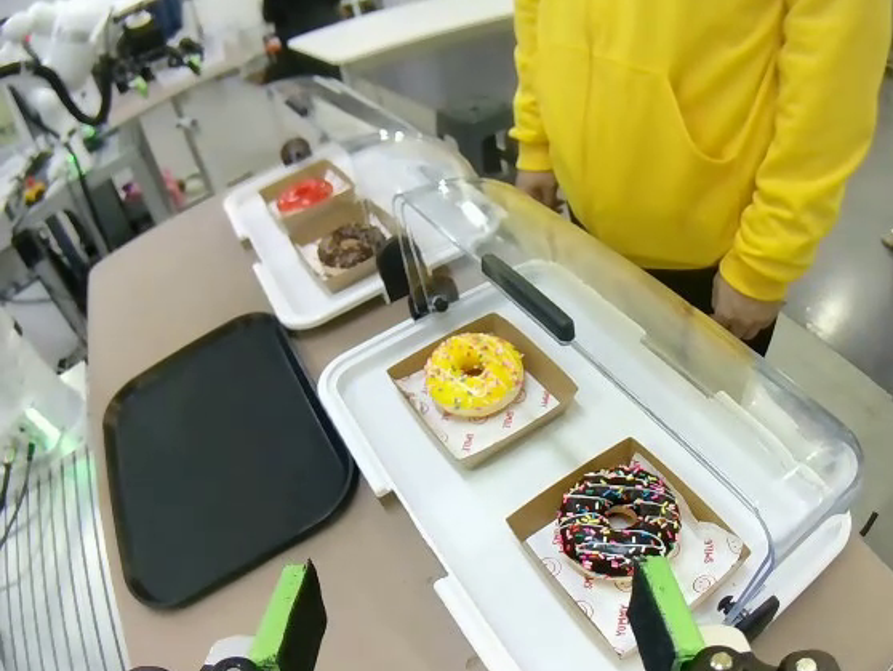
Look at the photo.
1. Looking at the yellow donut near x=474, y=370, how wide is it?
95 millimeters
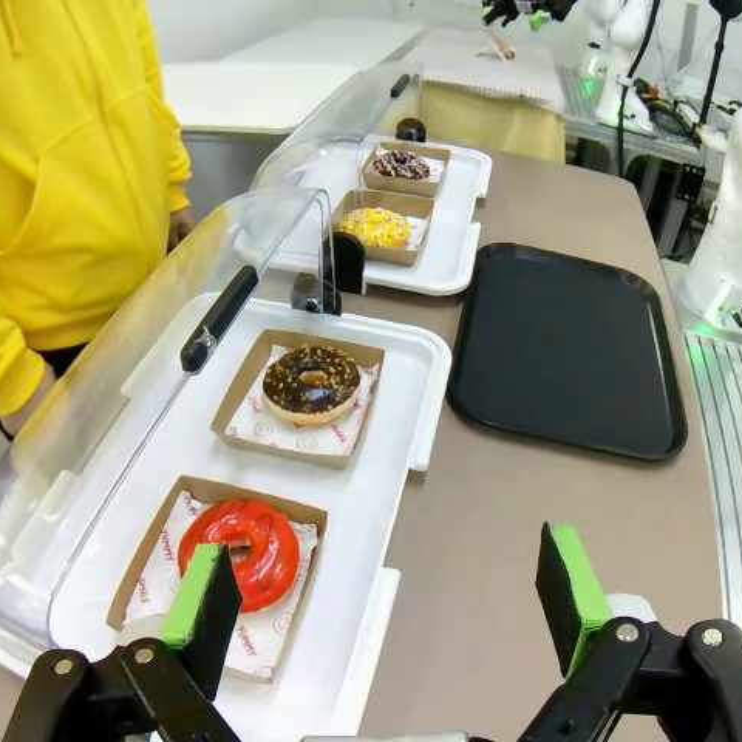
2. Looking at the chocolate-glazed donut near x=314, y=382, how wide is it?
90 millimeters
